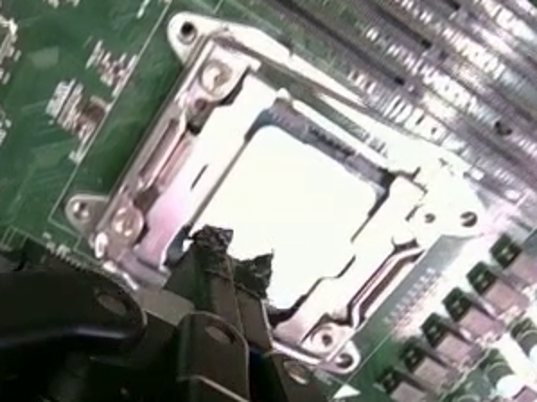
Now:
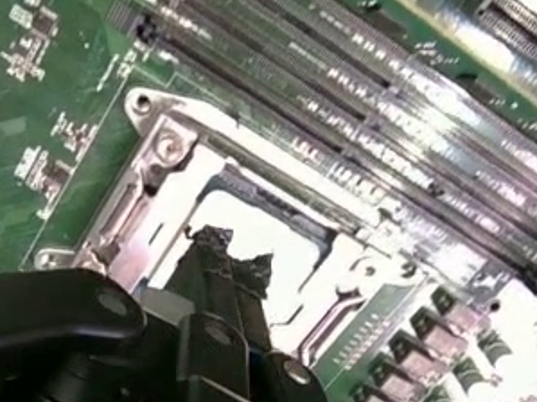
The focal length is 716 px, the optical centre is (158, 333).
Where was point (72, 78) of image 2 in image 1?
[111, 2]
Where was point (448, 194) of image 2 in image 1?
[516, 134]
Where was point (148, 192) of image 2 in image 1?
[191, 130]
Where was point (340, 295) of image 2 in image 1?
[395, 246]
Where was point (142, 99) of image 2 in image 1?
[187, 27]
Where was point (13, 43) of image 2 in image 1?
out of view
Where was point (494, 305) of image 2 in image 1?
out of view
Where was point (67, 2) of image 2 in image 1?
out of view
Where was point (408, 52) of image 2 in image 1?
out of view
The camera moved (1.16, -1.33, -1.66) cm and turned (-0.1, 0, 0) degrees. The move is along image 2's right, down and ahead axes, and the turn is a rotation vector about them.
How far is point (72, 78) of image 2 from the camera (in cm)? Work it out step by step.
In image 1: (111, 2)
Lens distortion: small
Without the rotation = (111, 2) rotated by (0.1, 0, 0) degrees = (111, 0)
Disparity in y = 0 − 78 = -78 px
Pixels from centre = 0 − 333 = -333 px
Depth = (focal length × move down − pixels from centre × move ahead) / disparity = (716 × (-1.33) − (-333) × (-1.66)) / (-78) = (-952.28 − 552.78) / (-78) = -1505.06 / (-78) = 19.3 cm
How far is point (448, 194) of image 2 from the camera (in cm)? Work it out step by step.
In image 1: (516, 134)
Lens distortion: small
Without the rotation = (516, 134) rotated by (0.1, 0, 0) degrees = (516, 133)
Disparity in x = 516 − 448 = 68 px
Pixels from centre = 516 − 158 = 358 px
Depth = (focal length × move right − pixels from centre × move ahead) / disparity = (716 × 1.16 − 358 × (-1.66)) / 68 = (830.56 − (-594.28)) / 68 = 1424.84 / 68 = 21.0 cm
